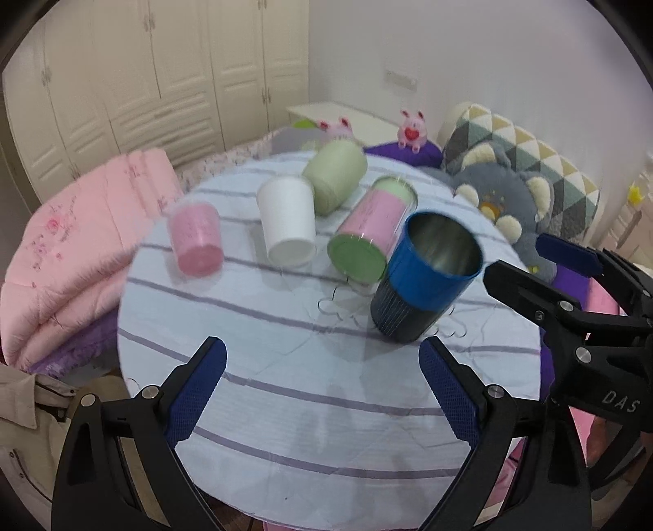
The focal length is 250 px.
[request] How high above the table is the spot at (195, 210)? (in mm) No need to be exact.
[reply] about 58 millimetres
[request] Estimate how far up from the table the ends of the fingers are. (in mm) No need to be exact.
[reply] about 91 millimetres
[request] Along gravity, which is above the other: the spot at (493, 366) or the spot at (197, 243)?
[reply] the spot at (197, 243)
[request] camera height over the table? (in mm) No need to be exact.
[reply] about 214 millimetres
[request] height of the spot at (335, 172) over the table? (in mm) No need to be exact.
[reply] about 57 millimetres
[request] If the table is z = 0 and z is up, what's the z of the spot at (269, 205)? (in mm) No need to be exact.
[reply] about 53 millimetres
